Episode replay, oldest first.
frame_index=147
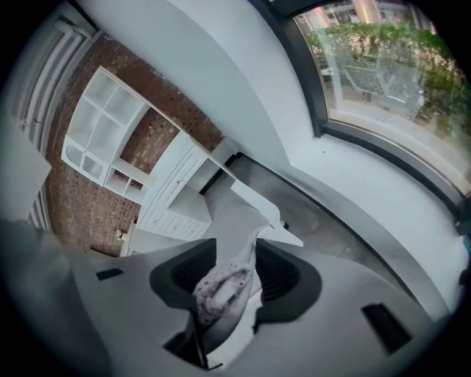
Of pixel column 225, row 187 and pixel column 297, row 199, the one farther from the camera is pixel column 225, row 187.
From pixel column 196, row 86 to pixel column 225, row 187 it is forty-four inches.
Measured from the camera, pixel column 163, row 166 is forty-two inches away.
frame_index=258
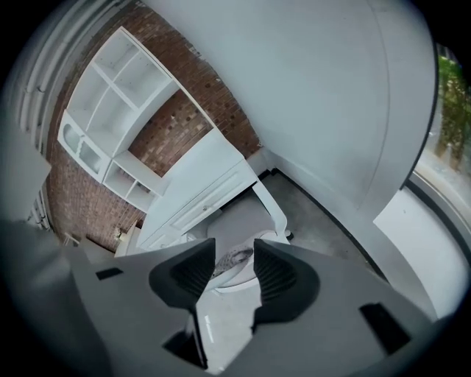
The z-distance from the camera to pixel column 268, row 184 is forty-nine inches.
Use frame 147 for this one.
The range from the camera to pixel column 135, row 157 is forty-one inches.
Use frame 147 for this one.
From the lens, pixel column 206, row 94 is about twenty-four inches away.
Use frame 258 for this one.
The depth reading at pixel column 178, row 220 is twenty-two inches.
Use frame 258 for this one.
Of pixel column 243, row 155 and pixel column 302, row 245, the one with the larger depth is pixel column 243, row 155.
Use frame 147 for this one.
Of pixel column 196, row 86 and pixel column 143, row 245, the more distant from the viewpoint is pixel column 143, row 245.
